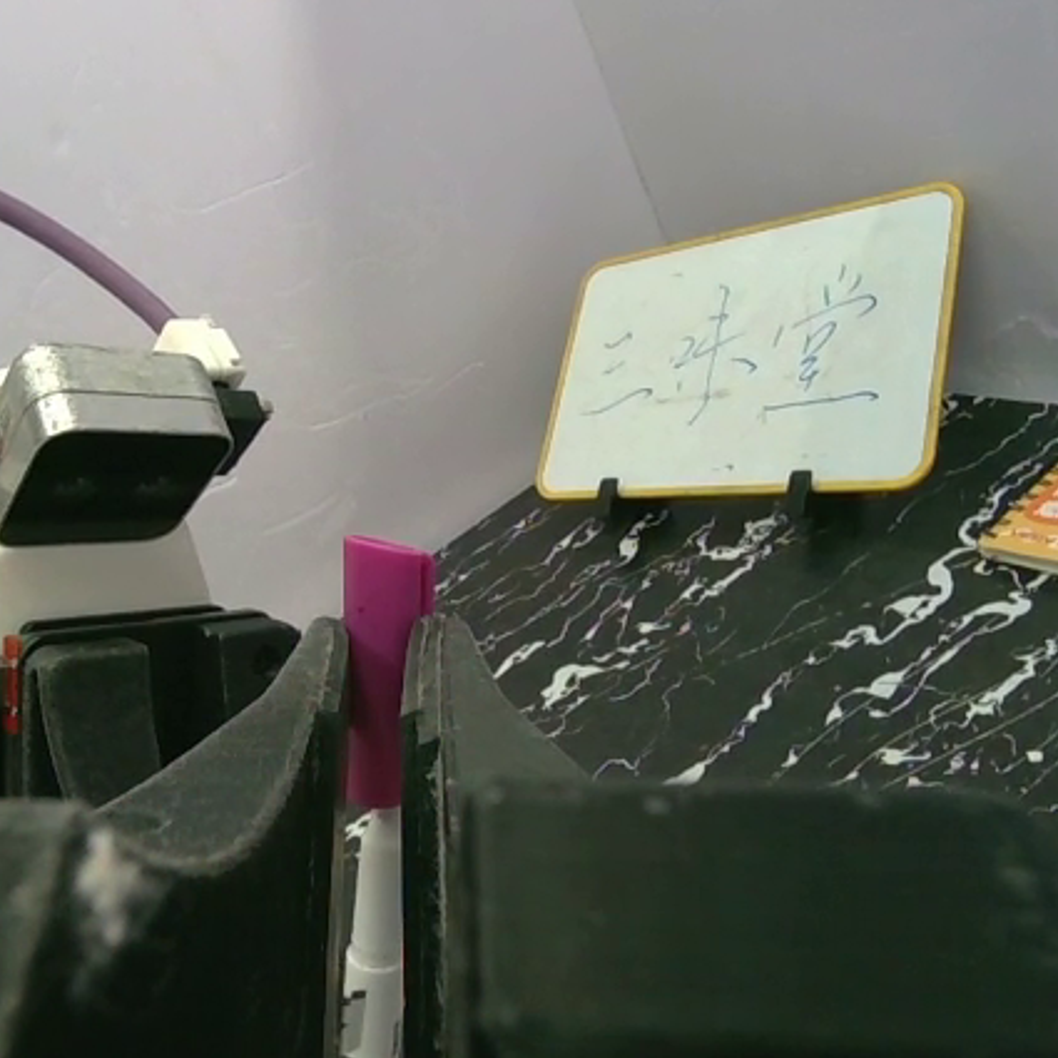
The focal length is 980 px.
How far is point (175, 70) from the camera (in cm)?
70.4
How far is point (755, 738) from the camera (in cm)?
49.0
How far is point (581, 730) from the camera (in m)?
0.56
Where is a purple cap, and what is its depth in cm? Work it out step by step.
Location: (387, 578)
Opposite edges: (389, 543), (389, 807)
Span in pixels = 807 − 543 = 264 px
True span ≈ 4.0 cm
Distance from the camera = focal length × true span ÷ span in pixels = 980 × 4.0 ÷ 264 = 14.8 cm
